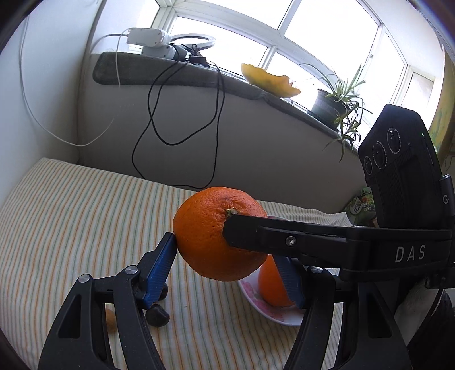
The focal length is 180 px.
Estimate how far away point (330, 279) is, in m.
0.064
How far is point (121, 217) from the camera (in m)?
0.206
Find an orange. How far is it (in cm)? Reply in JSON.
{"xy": [219, 232], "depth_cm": 10.0}
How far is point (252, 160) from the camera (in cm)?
51.0
